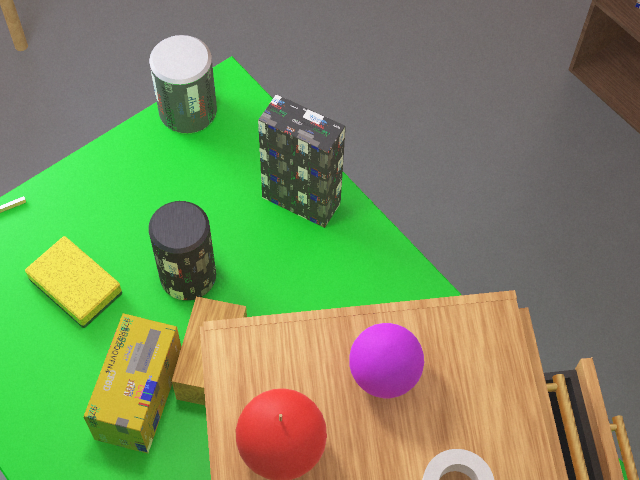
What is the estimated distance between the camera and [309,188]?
1284mm

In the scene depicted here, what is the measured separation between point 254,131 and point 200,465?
1.437ft

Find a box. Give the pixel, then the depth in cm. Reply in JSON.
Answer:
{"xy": [301, 160], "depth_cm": 124.2}

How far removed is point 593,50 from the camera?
2402mm

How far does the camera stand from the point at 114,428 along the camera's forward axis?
3.784 ft

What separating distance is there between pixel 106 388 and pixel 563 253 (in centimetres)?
125.6

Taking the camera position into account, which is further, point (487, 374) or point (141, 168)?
point (141, 168)

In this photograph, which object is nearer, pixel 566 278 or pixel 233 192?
pixel 233 192

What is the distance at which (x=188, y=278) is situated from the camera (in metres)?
1.241

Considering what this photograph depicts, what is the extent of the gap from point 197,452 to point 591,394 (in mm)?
421

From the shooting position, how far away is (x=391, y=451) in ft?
3.004

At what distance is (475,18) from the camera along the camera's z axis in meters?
2.482

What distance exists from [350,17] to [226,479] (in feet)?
5.659

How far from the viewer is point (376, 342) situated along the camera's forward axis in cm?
89.7

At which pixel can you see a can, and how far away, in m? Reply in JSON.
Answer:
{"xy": [183, 249], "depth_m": 1.189}

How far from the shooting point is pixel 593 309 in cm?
213.5

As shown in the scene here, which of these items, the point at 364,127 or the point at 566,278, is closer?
the point at 566,278

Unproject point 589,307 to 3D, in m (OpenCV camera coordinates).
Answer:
(0.517, 0.130, 2.137)

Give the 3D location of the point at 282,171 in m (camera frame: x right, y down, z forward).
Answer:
(-0.043, -0.079, 1.284)
